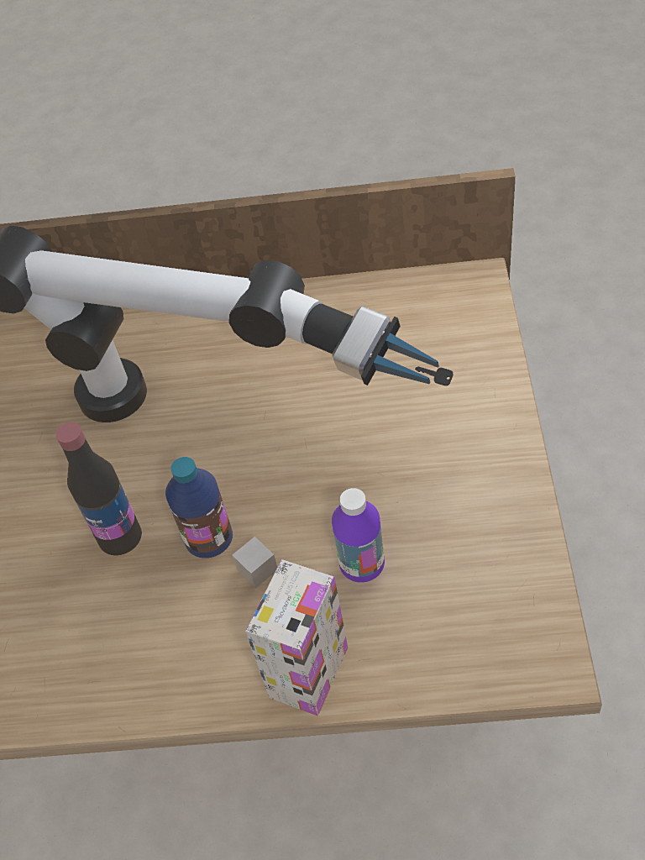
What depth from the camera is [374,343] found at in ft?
4.172

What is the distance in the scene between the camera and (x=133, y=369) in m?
1.504

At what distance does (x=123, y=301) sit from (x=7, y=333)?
388mm

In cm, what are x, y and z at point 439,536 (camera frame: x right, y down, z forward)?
(15.2, 13.8, 131.6)

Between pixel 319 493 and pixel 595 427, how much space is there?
3.340 feet

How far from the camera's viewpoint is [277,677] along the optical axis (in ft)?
3.731

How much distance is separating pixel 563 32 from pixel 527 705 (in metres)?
2.535

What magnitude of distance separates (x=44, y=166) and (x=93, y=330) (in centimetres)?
180.3

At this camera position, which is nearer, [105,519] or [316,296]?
[105,519]

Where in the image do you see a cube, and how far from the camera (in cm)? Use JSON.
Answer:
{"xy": [254, 562], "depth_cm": 127.7}

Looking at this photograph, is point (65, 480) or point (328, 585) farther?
point (65, 480)

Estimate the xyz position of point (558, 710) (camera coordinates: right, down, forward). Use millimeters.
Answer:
(273, 324, 1171)

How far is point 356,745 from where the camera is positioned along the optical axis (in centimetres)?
182.6

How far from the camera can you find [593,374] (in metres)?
2.289

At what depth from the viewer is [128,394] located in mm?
1476

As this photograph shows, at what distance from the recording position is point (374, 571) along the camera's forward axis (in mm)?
1276

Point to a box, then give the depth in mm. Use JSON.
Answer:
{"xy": [298, 637], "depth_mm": 1056}

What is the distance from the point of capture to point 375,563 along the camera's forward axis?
1263 mm

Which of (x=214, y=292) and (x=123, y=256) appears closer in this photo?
(x=214, y=292)
